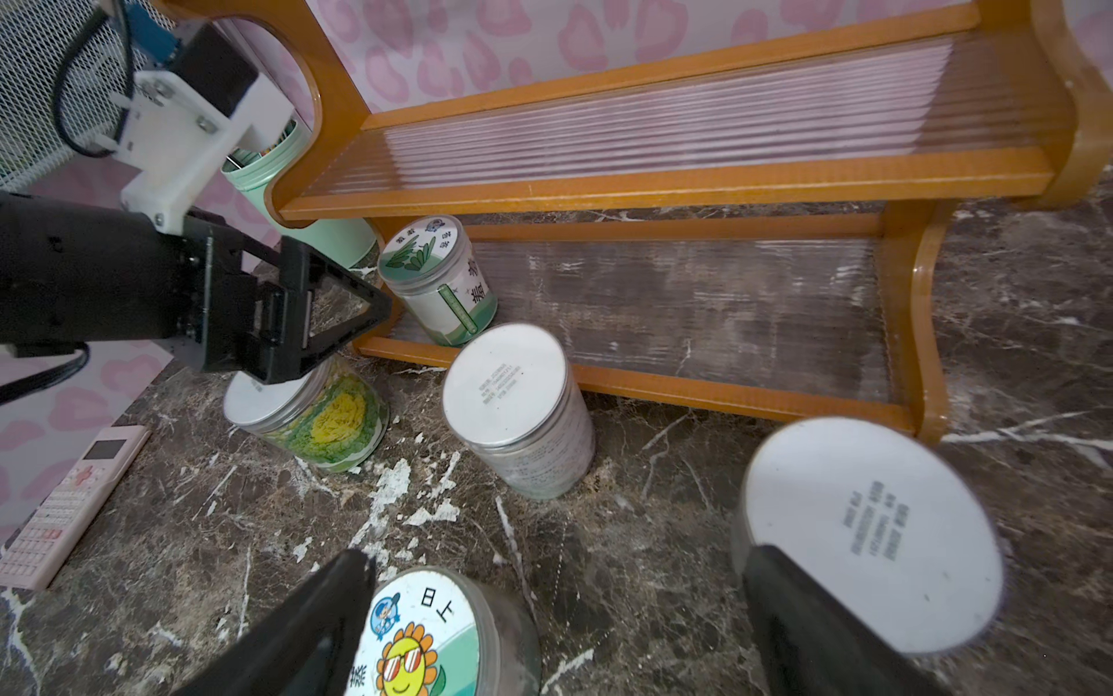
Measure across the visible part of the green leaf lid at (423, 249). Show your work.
Real span ≈ 8.1 cm
Opposite edges: (379, 271), (462, 230)
Apparent span = √((462 - 379)² + (271 - 230)²) = 93 px
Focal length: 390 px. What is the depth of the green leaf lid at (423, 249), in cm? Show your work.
Distance from the camera = focal length · real span / apparent span = 390 · 8.1 / 93 = 34.0 cm
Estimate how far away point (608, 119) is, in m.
0.275
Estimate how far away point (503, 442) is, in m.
0.223
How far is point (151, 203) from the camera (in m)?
0.171
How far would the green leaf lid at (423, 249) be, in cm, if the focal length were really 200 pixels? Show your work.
Distance from the camera = focal length · real span / apparent span = 200 · 8.1 / 93 = 17.4 cm
